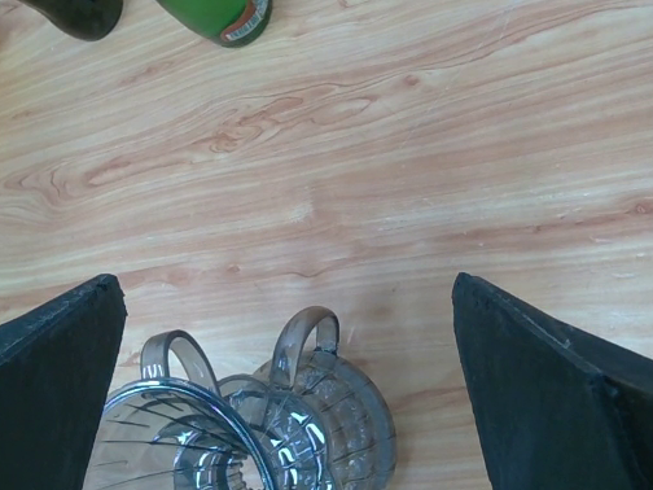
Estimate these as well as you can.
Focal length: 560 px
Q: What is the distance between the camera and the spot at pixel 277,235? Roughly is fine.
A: About 16 in
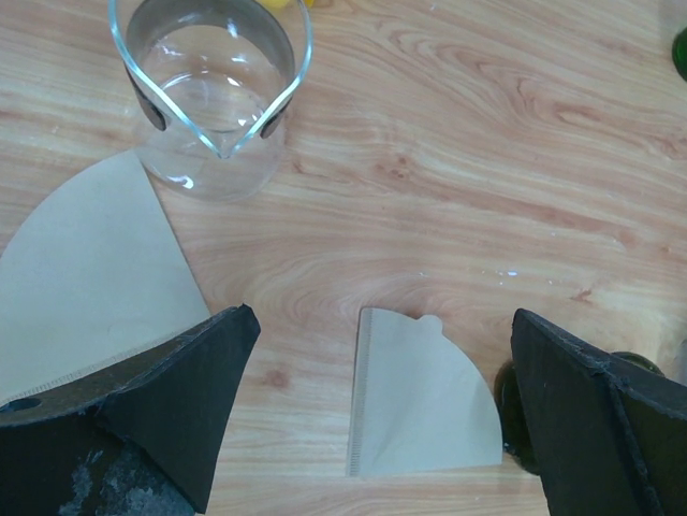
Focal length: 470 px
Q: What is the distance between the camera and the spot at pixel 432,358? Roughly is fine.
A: About 13 in
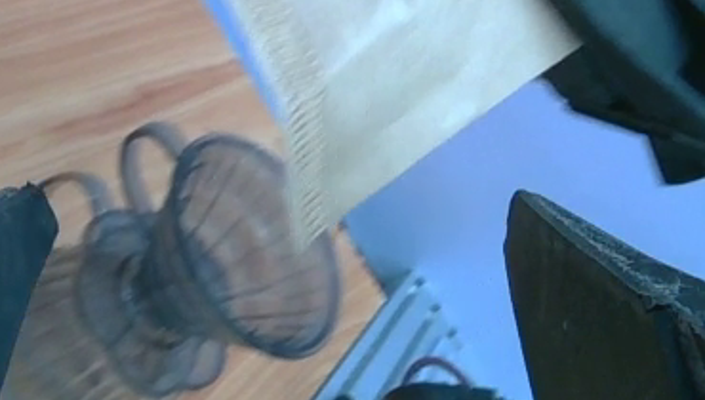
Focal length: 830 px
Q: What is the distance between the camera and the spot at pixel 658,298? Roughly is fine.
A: About 4 in
